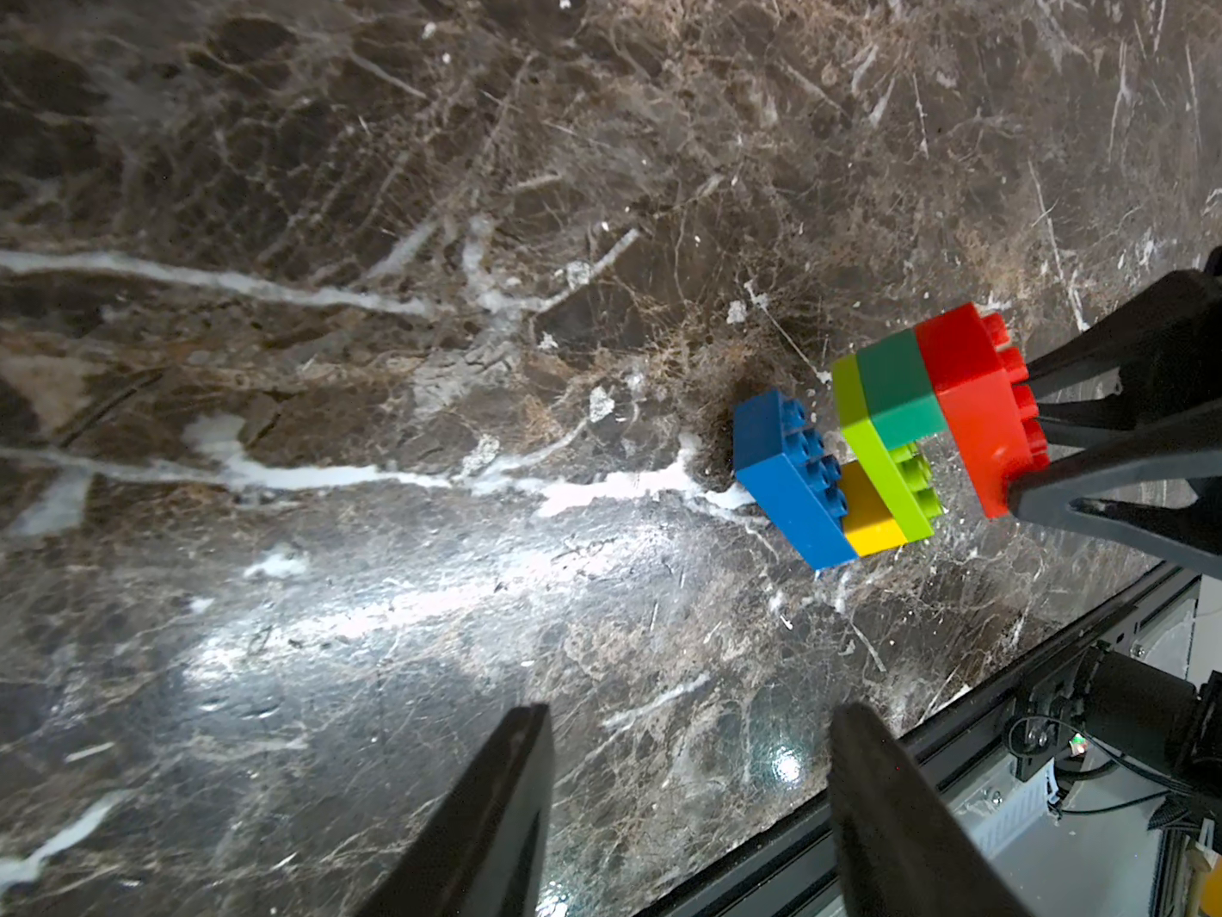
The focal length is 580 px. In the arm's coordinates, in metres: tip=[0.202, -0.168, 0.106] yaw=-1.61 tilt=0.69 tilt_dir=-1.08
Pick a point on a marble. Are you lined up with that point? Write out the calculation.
Marble: at (371, 201)
Going straight down, the gripper lands at: (499, 543)
Gap right in the image: about -0.029 m
Gap up in the image: about 0.091 m
Image right, in the arm's axes = (cos(yaw), sin(yaw)) = (cos(-1.61), sin(-1.61)) = (-0.039, -0.999)
Image up, in the arm's axes = (-sin(yaw), cos(yaw)) = (0.999, -0.039)
Move = gap right * image right + gap up * image up = -0.029 * (-0.039, -0.999) + 0.091 * (0.999, -0.039) = (0.092, 0.025) m
New position = tip + move = (0.202, -0.168) + (0.092, 0.025) = (0.294, -0.143) m
Distance to move = sqrt(0.092^2 + 0.025^2) = 0.095 m
Lined up (within 0.02 m)? 0.095 >= 0.02, so no
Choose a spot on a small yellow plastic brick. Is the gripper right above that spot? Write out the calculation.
Small yellow plastic brick: at (870, 528)
Going straight down, the gripper lands at: (499, 543)
Gap right in the image: about 0.123 m
Gap up in the image: about -0.009 m (as if seen from straight overhead; perspective puts the point's pixel above the landing spot)
Image right, in the arm's axes = (cos(yaw), sin(yaw)) = (cos(-1.61), sin(-1.61)) = (-0.039, -0.999)
Image up, in the arm's axes = (-sin(yaw), cos(yaw)) = (0.999, -0.039)
Move = gap right * image right + gap up * image up = 0.123 * (-0.039, -0.999) + (-0.009) * (0.999, -0.039) = (-0.014, -0.123) m
New position = tip + move = (0.202, -0.168) + (-0.014, -0.123) = (0.188, -0.291) m
Distance to move = sqrt((-0.014)^2 + (-0.123)^2) = 0.124 m
Lined up (within 0.02 m)? 0.124 >= 0.02, so no
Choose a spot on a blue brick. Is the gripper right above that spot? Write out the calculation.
Blue brick: at (784, 463)
Going straight down, the gripper lands at: (499, 543)
Gap right in the image: about 0.087 m
Gap up in the image: about 0.017 m
Image right, in the arm's axes = (cos(yaw), sin(yaw)) = (cos(-1.61), sin(-1.61)) = (-0.039, -0.999)
Image up, in the arm's axes = (-sin(yaw), cos(yaw)) = (0.999, -0.039)
Move = gap right * image right + gap up * image up = 0.087 * (-0.039, -0.999) + 0.017 * (0.999, -0.039) = (0.014, -0.088) m
New position = tip + move = (0.202, -0.168) + (0.014, -0.088) = (0.216, -0.256) m
Distance to move = sqrt(0.014^2 + (-0.088)^2) = 0.089 m
Lined up (within 0.02 m)? 0.089 >= 0.02, so no
